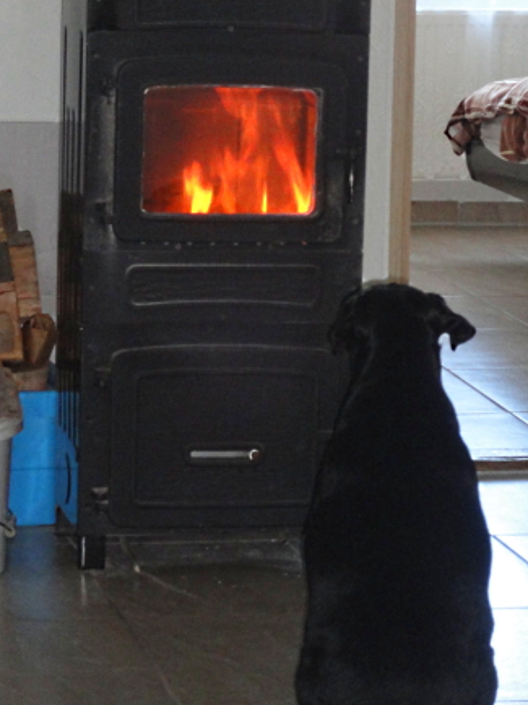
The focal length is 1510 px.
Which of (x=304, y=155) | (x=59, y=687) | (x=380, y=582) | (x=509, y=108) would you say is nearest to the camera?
(x=380, y=582)

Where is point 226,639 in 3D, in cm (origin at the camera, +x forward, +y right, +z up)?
(267, -7, -51)

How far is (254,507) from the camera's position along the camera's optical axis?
9.78 feet

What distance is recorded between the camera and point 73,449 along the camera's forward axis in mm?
2991

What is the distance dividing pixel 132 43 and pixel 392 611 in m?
1.27

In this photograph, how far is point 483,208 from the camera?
8.49 meters

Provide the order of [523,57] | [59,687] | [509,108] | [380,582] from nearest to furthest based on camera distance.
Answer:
1. [380,582]
2. [59,687]
3. [509,108]
4. [523,57]

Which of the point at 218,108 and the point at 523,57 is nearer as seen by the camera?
the point at 218,108

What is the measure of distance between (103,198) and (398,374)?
2.78 feet

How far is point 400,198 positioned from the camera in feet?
11.5

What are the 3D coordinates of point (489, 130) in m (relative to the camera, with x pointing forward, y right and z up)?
(6.93, 1.03, 1.01)

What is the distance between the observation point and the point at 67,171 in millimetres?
3145

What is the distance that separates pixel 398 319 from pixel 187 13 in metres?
0.83

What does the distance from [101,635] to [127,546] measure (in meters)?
0.52

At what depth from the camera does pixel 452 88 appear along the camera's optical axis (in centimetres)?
825

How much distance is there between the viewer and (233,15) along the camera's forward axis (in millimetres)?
2822

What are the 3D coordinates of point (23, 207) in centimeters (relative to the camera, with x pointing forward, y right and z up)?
(338, -54, 33)

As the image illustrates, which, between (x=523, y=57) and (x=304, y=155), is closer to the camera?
(x=304, y=155)

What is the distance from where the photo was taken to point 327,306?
2953mm

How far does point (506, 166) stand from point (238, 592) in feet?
13.8

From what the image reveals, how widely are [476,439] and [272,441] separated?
123 centimetres

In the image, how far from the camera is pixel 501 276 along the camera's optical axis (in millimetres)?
6812

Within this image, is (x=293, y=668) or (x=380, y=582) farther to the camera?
(x=293, y=668)
